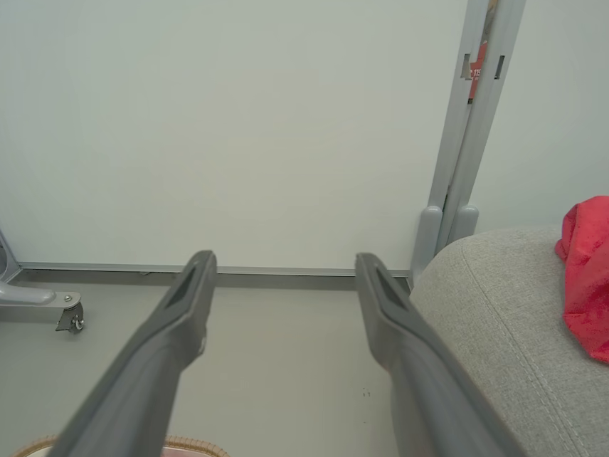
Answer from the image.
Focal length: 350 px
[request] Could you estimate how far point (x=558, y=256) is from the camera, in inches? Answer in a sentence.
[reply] Along the camera's viewing axis, point (x=558, y=256) is 14.3 inches out.
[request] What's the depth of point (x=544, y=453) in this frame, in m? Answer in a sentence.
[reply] Relative to the camera, point (x=544, y=453) sits at a depth of 0.239 metres.
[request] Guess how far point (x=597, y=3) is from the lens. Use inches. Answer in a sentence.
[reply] The range from the camera to point (x=597, y=3) is 20.9 inches.
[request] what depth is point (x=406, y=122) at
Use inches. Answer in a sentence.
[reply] In camera coordinates, point (x=406, y=122) has a depth of 24.5 inches.
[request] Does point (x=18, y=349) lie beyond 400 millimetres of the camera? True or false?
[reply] true
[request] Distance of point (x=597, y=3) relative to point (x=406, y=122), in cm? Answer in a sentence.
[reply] distance from point (x=406, y=122) to point (x=597, y=3) is roughly 30.9 centimetres
